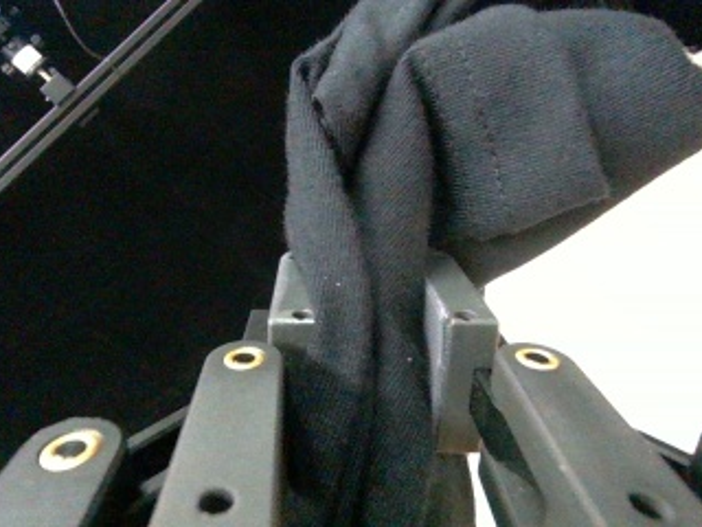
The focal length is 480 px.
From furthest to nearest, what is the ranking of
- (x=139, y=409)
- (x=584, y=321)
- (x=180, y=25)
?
(x=139, y=409)
(x=180, y=25)
(x=584, y=321)

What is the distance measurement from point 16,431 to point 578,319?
1155 millimetres

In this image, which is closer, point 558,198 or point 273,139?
point 558,198

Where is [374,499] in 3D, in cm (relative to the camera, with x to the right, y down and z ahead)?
(0.4, 3.9, 8.0)

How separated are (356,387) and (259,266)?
1.02m

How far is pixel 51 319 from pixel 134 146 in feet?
1.32

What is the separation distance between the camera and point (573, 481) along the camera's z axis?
5.1 centimetres

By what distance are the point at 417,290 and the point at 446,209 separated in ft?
0.06

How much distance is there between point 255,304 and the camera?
1.10m

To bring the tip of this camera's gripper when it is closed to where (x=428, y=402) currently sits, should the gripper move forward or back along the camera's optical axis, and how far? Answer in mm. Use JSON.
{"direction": "back", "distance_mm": 30}

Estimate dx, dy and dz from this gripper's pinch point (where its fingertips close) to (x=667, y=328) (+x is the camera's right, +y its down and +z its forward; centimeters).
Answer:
(17.4, 2.9, 16.2)

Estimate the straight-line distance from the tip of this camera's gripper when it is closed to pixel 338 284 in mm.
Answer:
33

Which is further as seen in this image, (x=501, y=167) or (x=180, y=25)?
(x=180, y=25)

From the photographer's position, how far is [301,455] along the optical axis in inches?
2.96

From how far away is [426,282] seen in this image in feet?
0.29

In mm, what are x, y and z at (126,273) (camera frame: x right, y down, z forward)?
(-472, 21, 967)

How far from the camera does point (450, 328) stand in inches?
2.97

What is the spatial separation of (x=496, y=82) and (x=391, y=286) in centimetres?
4.1

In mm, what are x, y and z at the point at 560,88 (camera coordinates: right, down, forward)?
(37, -31, 88)

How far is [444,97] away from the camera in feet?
0.29

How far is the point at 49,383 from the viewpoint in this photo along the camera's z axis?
981 millimetres

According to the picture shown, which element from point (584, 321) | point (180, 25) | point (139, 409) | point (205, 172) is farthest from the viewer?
point (139, 409)

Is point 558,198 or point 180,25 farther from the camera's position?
point 180,25

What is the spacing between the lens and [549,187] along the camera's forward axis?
0.09 metres

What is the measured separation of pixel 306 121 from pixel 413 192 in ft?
0.08

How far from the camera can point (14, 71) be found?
30.85 inches

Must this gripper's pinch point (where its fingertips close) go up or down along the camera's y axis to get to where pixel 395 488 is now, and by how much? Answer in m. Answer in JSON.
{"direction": "down", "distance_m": 0.031}
